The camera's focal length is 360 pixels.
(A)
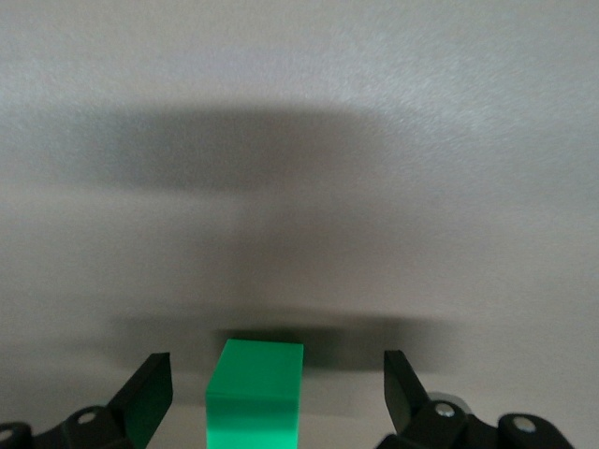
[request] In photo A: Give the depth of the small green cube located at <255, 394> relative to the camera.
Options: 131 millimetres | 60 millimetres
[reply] 131 millimetres
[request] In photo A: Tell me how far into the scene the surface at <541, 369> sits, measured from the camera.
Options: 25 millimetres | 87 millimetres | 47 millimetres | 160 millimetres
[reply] 160 millimetres
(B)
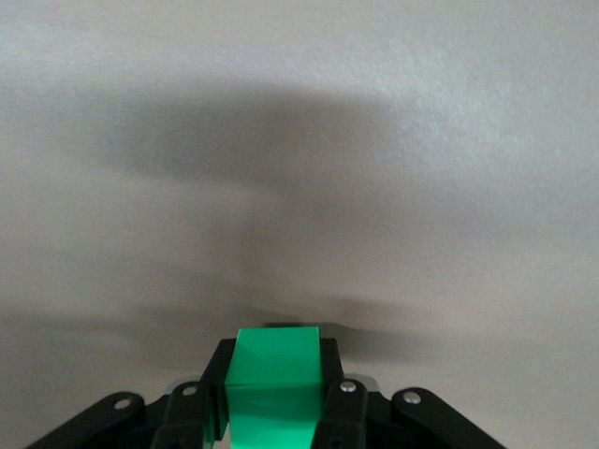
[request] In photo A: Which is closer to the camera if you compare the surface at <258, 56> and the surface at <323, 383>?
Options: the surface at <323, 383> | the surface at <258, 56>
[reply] the surface at <258, 56>
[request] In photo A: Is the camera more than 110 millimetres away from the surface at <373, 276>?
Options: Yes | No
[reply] Yes
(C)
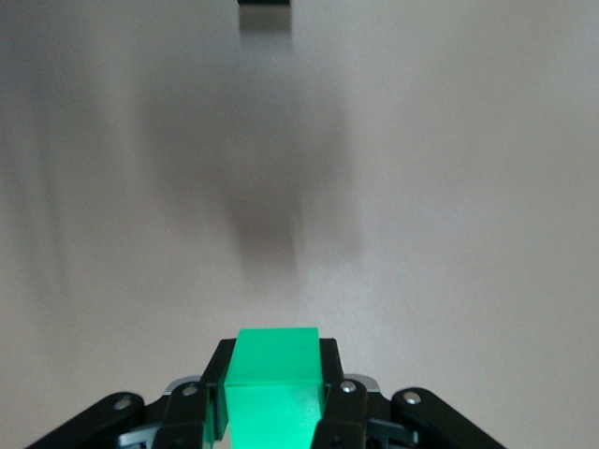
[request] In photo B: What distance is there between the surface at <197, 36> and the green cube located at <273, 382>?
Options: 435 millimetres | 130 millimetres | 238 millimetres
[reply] 130 millimetres
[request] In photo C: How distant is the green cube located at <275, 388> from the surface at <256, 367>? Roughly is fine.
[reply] 12 millimetres.
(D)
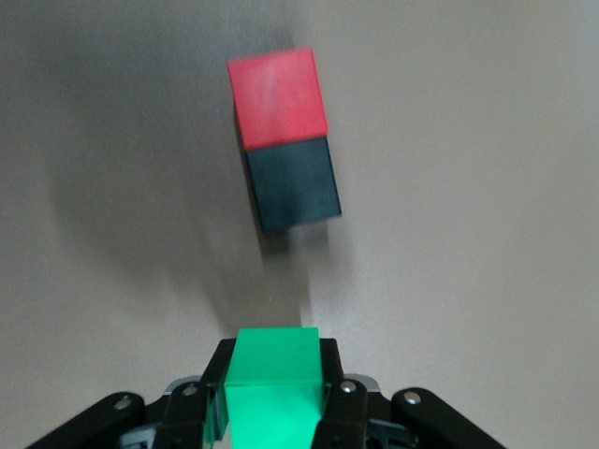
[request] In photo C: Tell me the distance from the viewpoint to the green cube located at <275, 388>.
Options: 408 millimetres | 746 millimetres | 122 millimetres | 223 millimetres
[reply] 122 millimetres
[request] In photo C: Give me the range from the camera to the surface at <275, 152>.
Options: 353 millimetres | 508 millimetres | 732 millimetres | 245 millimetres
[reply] 245 millimetres
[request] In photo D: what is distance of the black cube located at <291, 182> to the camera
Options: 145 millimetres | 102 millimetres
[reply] 145 millimetres
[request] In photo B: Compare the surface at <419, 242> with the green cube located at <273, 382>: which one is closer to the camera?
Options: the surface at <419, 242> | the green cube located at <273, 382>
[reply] the green cube located at <273, 382>
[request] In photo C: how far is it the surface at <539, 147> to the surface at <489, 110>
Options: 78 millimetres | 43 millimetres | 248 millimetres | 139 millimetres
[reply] 43 millimetres
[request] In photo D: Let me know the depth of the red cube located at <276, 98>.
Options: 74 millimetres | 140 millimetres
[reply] 140 millimetres
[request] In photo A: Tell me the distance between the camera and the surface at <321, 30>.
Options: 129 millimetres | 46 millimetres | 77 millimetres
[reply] 129 millimetres
